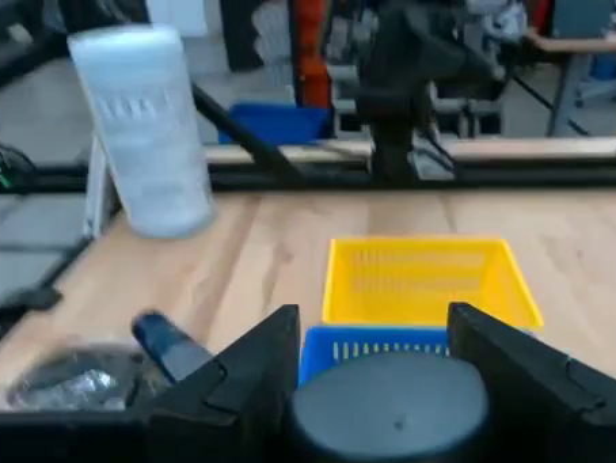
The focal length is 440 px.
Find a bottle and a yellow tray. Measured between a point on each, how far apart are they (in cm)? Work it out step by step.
Bottle: at (129, 56), depth ~ 41.3 cm
Yellow tray: at (398, 277), depth ~ 40.9 cm
Gap in the image plane ~ 32.9 cm
Depth gap = 41.3 - 40.9 = 0.4 cm
Distance = sqrt(gap in the image plane**2 + depth gap**2) = sqrt(32.9**2 + 0.4**2) = 32.9 cm
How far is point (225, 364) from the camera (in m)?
0.07
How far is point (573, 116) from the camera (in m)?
3.26
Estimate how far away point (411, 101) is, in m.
0.52
